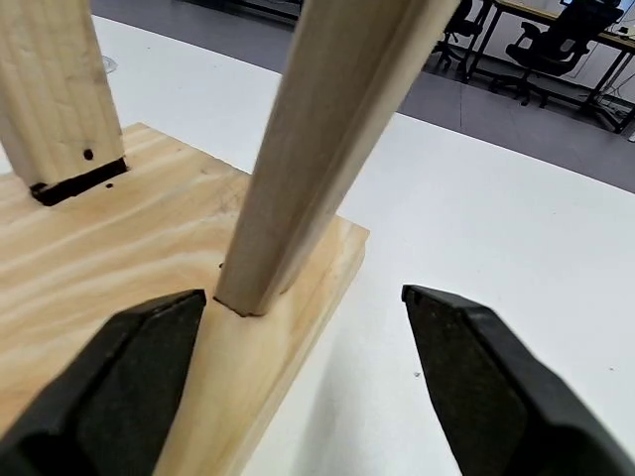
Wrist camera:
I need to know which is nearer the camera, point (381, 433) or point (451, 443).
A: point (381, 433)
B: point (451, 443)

B

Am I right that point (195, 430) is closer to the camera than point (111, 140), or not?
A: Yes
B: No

A

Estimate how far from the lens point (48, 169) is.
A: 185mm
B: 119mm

B

